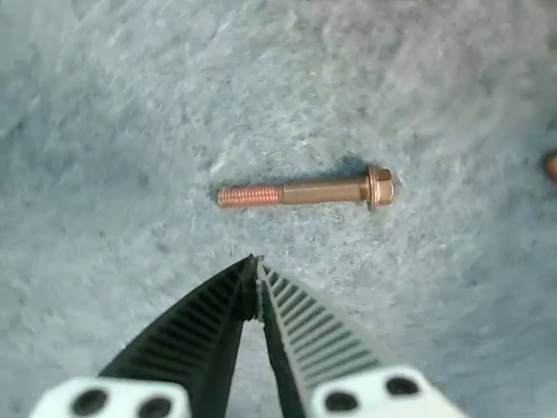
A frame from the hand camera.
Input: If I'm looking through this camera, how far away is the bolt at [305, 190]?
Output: approximately 17.1 cm
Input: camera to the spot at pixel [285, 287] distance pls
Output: approximately 11.3 cm
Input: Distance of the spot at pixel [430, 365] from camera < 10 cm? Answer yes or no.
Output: no
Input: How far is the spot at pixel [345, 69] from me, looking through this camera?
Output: approximately 16.1 cm
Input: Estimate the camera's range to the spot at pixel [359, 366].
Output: approximately 8.1 cm
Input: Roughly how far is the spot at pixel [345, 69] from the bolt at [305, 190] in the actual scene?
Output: approximately 5.2 cm
